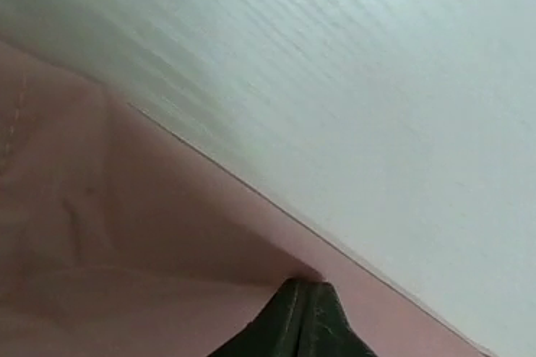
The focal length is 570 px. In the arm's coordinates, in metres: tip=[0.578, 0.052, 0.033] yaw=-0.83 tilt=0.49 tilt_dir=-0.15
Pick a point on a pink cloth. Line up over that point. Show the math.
Pink cloth: at (61, 244)
Going straight down, the gripper lands at: (292, 266)
Error right in the image ≈ -0.056 m
Error up in the image ≈ 0.020 m
Image right, in the arm's axes = (cos(yaw), sin(yaw)) = (cos(-0.83), sin(-0.83)) = (0.675, -0.738)
Image up, in the arm's axes = (-sin(yaw), cos(yaw)) = (0.738, 0.675)
Move = error right * image right + error up * image up = -0.056 * (0.675, -0.738) + 0.020 * (0.738, 0.675) = (-0.023, 0.055) m
Goal = tip + move = (0.578, 0.052) + (-0.023, 0.055) = (0.555, 0.107) m
Distance to move = sqrt((-0.023)^2 + 0.055^2) = 0.060 m
Lined up before moving (within 0.02 m)? 0.060 >= 0.02, so no
